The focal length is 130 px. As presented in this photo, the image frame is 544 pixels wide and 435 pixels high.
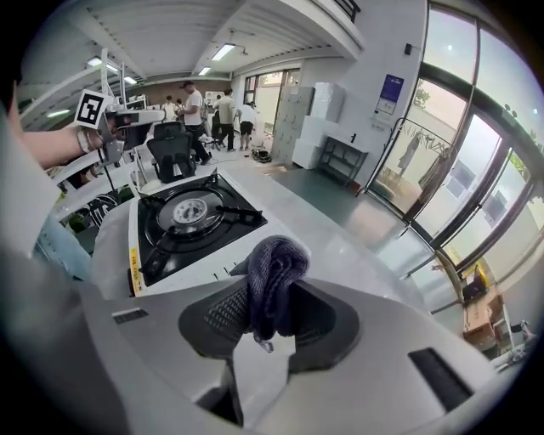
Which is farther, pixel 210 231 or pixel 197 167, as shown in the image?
pixel 197 167

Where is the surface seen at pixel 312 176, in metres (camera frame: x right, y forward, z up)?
(0.718, 2.252, 0.694)

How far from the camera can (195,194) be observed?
0.252 metres

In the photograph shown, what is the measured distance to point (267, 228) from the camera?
21.5 cm

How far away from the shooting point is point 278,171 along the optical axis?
7.801 feet

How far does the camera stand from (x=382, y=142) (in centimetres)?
151.5

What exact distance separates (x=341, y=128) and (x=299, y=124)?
2.615 ft

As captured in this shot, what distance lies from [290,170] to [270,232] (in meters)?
2.283

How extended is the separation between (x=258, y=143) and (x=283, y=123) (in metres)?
1.452

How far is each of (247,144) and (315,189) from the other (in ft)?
8.823

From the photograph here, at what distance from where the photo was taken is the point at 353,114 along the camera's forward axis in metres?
1.668

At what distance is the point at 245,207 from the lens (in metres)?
0.247

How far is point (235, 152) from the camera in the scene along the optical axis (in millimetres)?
3253

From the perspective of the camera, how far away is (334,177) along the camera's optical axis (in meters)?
2.357

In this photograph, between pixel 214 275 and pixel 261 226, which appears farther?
pixel 261 226

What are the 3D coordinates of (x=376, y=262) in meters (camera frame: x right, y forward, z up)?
(0.289, 0.289, -0.136)

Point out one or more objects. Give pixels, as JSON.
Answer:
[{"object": "dark cloth", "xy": [272, 285]}]
